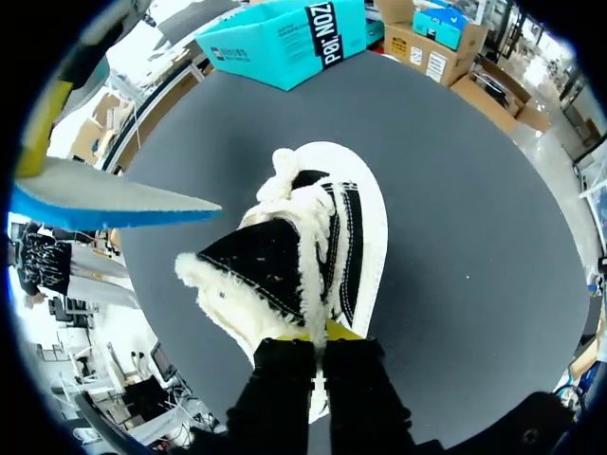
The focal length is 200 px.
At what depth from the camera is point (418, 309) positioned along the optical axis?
18.2 centimetres

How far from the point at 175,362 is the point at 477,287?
449mm

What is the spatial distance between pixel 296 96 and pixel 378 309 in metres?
0.334

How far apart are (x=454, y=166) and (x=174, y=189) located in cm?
43.6

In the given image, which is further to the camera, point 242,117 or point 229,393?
point 242,117

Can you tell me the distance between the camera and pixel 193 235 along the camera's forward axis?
25.0 cm

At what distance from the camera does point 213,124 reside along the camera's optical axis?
0.290 meters

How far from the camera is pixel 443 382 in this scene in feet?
0.514

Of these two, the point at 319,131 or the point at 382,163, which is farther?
the point at 319,131

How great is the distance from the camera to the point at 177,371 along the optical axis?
0.766 ft

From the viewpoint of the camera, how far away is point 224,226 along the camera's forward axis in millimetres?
241

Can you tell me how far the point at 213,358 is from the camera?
214 mm

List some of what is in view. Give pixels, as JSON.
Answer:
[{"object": "raised black tongue", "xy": [261, 265]}, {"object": "shoe", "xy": [365, 217]}]

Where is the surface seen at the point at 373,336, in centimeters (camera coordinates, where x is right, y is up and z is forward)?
(5.9, -9.9, 18.6)

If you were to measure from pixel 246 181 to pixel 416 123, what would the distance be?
0.253m

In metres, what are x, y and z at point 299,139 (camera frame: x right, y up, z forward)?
(-0.023, 0.138, 0.244)

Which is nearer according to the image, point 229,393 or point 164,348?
point 229,393

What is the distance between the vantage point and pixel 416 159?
0.692ft
